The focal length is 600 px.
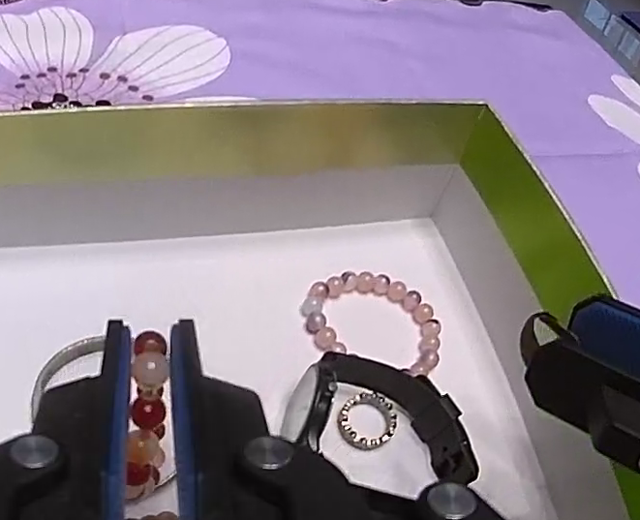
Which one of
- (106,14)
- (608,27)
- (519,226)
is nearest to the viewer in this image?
(519,226)

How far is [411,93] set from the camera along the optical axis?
37.3 cm

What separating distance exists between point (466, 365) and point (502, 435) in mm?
35

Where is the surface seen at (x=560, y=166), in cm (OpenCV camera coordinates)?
(16.1, -5.5, 36.7)

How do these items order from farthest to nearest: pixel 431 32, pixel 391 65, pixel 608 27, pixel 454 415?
pixel 608 27
pixel 431 32
pixel 391 65
pixel 454 415

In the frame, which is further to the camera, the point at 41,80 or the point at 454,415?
the point at 41,80

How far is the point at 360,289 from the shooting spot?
25.8cm

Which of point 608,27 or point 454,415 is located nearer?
point 454,415

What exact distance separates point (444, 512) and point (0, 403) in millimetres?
169

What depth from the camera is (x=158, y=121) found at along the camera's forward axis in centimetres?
19.6

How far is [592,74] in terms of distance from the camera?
0.47 meters

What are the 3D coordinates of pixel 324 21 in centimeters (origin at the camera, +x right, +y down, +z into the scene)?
(0.9, -16.9, 40.7)

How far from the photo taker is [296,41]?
1.252 feet

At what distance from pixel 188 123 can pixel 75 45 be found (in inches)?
7.05

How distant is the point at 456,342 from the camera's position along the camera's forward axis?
0.26m

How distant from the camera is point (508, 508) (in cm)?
21.4

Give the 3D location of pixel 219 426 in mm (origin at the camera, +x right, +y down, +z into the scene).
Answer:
(-15, 26, 90)

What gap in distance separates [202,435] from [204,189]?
15.5cm

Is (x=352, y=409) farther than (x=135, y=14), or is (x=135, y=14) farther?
(x=135, y=14)

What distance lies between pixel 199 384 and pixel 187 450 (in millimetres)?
14

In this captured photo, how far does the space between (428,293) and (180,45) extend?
21.6cm

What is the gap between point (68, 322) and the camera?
0.21m

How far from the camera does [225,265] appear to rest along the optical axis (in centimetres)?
24.8
